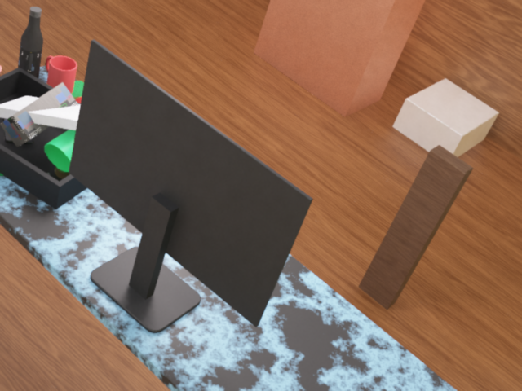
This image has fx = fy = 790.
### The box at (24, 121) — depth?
194 centimeters

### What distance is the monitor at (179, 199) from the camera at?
162 centimeters

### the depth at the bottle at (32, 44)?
219 centimeters

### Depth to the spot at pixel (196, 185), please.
157 centimeters

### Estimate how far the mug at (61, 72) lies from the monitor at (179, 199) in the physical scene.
80 centimeters

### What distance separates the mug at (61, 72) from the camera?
222 centimeters

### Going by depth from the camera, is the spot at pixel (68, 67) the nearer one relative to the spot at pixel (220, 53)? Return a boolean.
True

